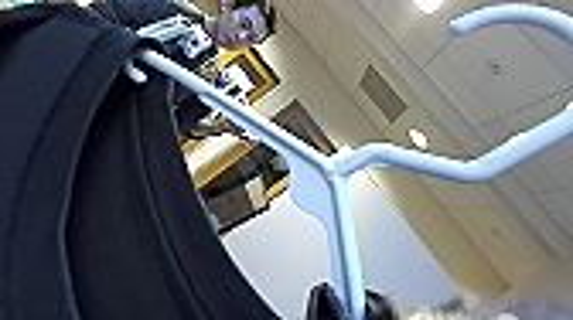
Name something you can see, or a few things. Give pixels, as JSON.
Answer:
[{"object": "hanger", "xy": [342, 171]}, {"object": "black garment", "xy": [86, 188]}]

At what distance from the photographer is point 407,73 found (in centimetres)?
255.8
